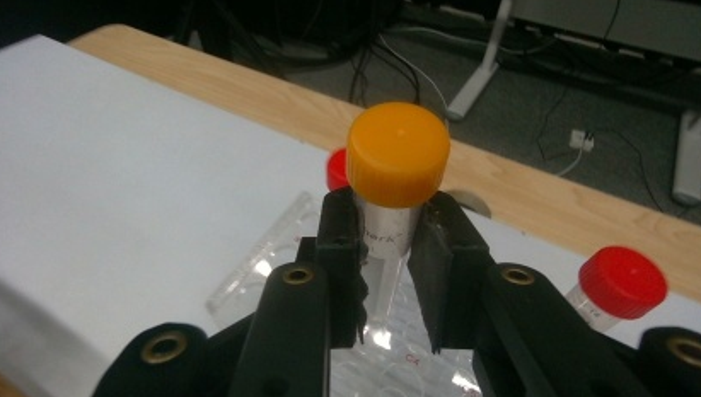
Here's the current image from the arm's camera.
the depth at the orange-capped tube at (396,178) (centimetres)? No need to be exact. 6 centimetres
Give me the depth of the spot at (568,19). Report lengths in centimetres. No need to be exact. 134 centimetres
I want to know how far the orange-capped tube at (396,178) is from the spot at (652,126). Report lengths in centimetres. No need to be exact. 172 centimetres
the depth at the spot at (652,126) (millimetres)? 1356 millimetres
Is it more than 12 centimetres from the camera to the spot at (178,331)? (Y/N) N
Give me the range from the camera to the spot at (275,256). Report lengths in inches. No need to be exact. 7 inches
